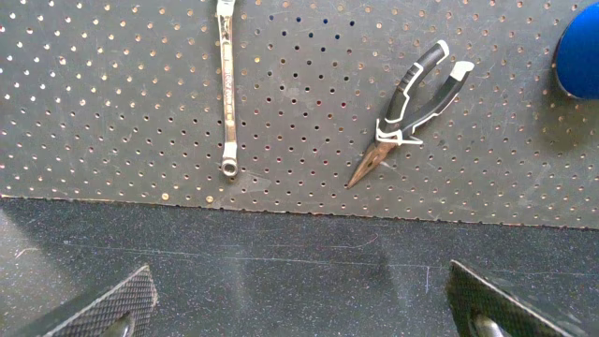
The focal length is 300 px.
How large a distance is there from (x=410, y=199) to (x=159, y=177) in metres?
0.29

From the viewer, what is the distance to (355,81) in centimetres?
30.7

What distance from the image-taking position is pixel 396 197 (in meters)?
0.35

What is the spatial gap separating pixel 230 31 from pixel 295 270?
0.765ft

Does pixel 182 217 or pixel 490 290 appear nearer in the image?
pixel 490 290

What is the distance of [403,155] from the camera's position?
1.097ft

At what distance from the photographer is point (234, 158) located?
1.070 ft

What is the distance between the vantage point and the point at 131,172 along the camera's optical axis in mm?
342

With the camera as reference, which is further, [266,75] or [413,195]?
[413,195]

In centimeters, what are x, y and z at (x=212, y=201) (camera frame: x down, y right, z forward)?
(3.8, -9.4, 35.5)

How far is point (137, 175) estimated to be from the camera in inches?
13.51

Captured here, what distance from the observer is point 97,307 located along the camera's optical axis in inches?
2.95

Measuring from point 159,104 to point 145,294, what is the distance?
10.29 inches

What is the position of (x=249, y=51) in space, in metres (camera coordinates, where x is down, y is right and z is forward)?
(-0.116, -0.043, 0.297)

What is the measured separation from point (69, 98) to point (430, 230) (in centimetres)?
41.8

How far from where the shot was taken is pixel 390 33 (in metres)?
0.29

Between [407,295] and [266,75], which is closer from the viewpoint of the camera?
[407,295]

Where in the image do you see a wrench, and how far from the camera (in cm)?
[226, 89], 30.2 cm
